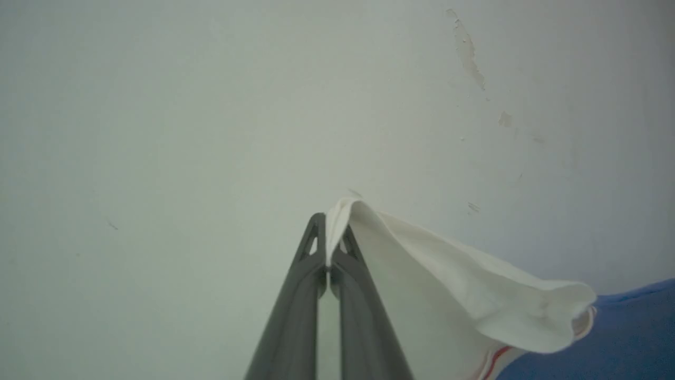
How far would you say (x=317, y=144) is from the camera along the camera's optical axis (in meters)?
0.222

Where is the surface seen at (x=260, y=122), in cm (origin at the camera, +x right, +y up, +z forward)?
(-6.7, 5.4, 23.1)

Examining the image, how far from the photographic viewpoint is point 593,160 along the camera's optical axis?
0.250 meters

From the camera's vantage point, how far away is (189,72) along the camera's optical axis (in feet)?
0.804

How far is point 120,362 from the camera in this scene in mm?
187

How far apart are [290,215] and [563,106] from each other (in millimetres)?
304

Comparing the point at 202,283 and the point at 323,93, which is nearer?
the point at 202,283

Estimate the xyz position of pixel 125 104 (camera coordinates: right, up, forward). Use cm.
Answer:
(-19.9, 7.4, 24.0)

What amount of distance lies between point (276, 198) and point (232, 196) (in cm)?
3.8

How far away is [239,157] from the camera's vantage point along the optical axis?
0.229 m

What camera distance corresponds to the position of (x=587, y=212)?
239 mm

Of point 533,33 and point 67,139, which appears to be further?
point 533,33

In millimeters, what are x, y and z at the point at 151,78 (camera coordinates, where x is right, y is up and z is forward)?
(-176, 100, 244)

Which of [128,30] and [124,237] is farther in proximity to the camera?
[128,30]

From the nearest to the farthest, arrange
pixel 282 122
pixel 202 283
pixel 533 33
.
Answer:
pixel 202 283 → pixel 282 122 → pixel 533 33

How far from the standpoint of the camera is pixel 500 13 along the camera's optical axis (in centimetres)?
26.0

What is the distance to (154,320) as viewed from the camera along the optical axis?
0.191 metres

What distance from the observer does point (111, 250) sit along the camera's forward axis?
0.659 ft

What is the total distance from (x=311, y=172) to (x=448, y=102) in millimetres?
142

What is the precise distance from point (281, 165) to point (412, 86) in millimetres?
136

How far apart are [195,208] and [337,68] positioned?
170mm

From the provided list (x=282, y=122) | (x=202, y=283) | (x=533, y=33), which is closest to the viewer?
(x=202, y=283)

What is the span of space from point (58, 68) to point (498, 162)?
42.2 centimetres
